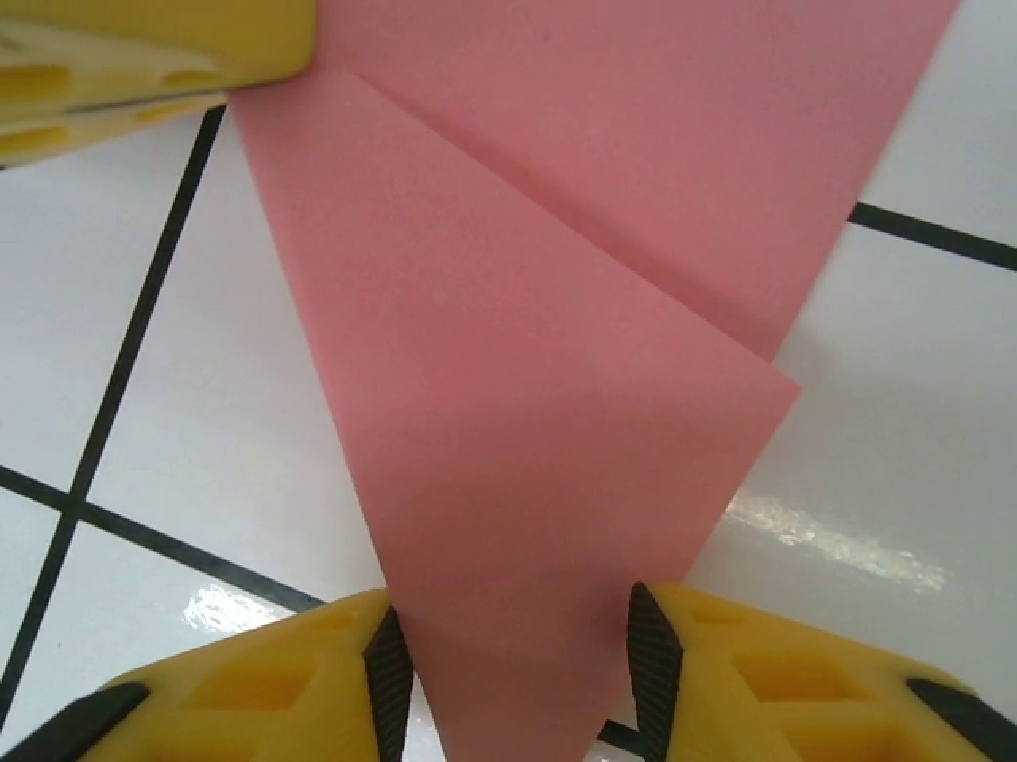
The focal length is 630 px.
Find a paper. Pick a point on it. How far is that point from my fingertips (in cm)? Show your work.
Where the fingertips would meet: at (521, 619), depth: about 9.3 cm
Paper: at (552, 432), depth: about 10.7 cm
Ahead = object depth - fingertip depth = 10.7 - 9.3 = 1.4 cm
Right of the fingertips: about 0.5 cm
Down from the fingertips: about -2.7 cm
Total distance = sqrt(ahead^2 + right^2 + down^2) = sqrt(1.4^2 + 0.5^2 + (-2.7)^2) = 3.1 cm
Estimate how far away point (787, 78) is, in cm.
10.9
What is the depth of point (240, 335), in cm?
12.1
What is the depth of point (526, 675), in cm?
10.4
